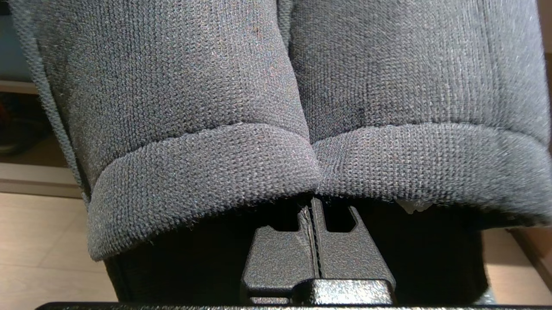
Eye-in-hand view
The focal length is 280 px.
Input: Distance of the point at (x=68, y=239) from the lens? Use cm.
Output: roughly 85.6 centimetres
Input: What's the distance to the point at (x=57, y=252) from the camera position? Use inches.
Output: roughly 32.4 inches
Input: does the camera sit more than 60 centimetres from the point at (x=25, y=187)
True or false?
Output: true
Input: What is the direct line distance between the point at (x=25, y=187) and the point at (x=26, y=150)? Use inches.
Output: roughly 7.1 inches
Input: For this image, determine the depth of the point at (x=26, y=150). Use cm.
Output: roughly 104.0 centimetres
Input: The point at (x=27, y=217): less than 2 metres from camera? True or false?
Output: true
